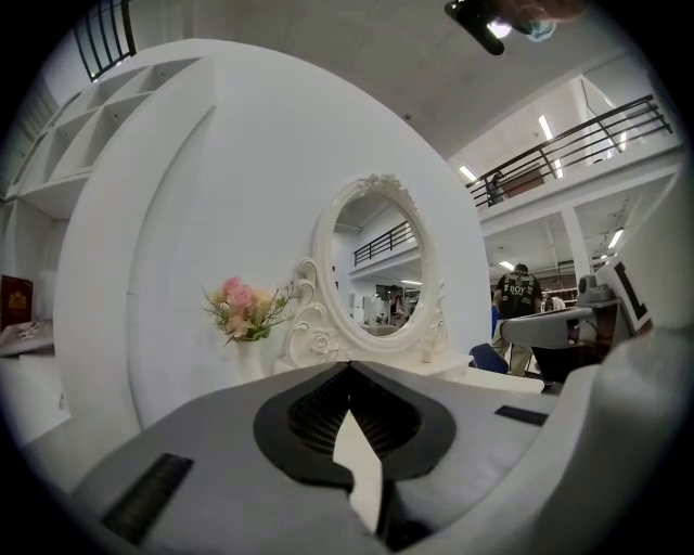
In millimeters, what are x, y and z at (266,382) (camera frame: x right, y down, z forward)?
(-41, 53, 70)

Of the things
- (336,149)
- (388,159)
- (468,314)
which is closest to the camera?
(336,149)

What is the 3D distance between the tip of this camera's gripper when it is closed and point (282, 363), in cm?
38.3

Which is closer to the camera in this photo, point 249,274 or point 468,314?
point 249,274

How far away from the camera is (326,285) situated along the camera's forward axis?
18.20 inches

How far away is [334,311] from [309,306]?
0.239 ft

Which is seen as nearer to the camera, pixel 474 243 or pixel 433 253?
pixel 433 253

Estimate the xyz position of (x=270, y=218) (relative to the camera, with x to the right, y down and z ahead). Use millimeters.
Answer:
(-238, -186, 465)

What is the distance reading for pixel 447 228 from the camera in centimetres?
84.5

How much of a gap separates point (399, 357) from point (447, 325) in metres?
0.354

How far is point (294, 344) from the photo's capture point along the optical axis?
410 millimetres

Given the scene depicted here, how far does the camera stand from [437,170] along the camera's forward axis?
0.949 m

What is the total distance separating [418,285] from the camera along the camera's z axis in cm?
68.7

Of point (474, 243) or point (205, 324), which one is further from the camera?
point (474, 243)

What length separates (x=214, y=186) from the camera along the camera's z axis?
1.305 ft

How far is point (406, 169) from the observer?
2.563ft

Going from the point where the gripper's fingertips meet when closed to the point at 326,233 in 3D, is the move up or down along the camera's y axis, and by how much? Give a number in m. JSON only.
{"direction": "up", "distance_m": 0.192}

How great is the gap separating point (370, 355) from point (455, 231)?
89.4 centimetres

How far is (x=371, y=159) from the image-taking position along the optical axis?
68.2 cm

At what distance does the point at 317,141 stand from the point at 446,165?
1.096 meters

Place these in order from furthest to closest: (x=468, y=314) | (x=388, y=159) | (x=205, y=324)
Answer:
(x=468, y=314) > (x=388, y=159) > (x=205, y=324)

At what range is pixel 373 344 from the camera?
0.495 m

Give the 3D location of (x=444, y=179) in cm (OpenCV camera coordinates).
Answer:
(69.1, -70.6, 96.4)

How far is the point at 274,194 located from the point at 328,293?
369 mm

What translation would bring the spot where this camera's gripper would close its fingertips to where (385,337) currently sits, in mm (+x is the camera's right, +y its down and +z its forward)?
(124, 154, 429)

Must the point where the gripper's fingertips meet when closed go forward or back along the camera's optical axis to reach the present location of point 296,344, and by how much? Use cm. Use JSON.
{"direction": "forward", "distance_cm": 30.4}

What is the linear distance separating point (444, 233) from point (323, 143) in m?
0.758
